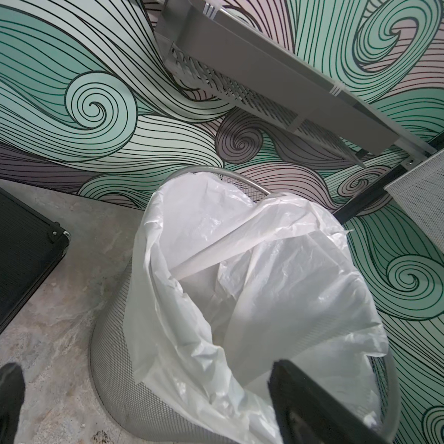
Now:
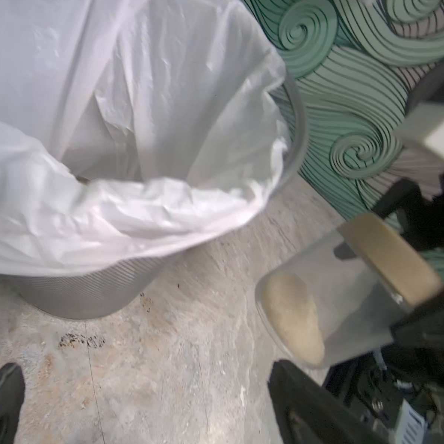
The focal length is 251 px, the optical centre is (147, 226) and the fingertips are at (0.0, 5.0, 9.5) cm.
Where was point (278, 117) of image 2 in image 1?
[373, 386]
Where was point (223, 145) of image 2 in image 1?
[314, 371]
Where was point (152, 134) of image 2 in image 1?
[250, 311]
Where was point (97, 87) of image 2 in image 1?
[225, 260]
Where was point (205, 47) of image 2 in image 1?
[322, 285]
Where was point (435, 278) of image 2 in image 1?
out of view
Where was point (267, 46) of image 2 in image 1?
[375, 318]
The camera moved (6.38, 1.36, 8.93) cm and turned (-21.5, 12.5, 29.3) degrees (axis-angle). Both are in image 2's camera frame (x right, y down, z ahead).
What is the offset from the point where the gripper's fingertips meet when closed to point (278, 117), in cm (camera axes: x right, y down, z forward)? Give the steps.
In image 1: (373, 386)
Lens distortion: small, but non-square pixels can throw off triangulation
Estimated depth ≈ 18.1 cm
Right of the camera ≈ 9.5 cm
Down from the camera ≈ -7.4 cm
Offset = (right, down, depth) − fingertips = (9.5, -7.4, 18.1) − (0.0, 5.0, 9.5) = (9.5, -12.4, 8.6) cm
Between the fingers? no
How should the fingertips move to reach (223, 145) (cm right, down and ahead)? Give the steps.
In image 1: (314, 371)
Lens distortion: small, but non-square pixels can throw off triangulation
Estimated depth ≈ 21.7 cm
Right of the camera ≈ 6.6 cm
Down from the camera ≈ -6.6 cm
Offset = (right, down, depth) − fingertips = (6.6, -6.6, 21.7) − (0.0, 5.0, 9.5) = (6.6, -11.6, 12.2) cm
Between the fingers? no
